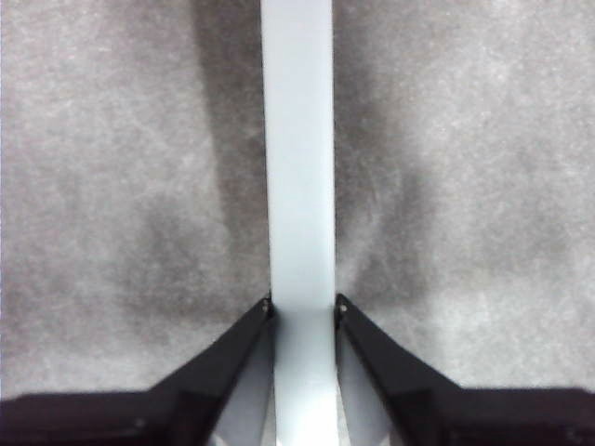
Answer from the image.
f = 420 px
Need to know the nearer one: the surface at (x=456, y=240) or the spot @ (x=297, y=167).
The spot @ (x=297, y=167)
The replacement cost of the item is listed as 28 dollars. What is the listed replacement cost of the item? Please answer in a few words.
28 dollars
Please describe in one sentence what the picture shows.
A long, pale, straight bar extends from the top to the bottom of the image between two dark gripper fingers, above a grey, uneven-toned surface.
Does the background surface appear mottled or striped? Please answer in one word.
Mottled
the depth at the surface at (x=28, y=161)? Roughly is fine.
Roughly 131 millimetres
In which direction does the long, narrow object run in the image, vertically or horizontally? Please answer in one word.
Vertically
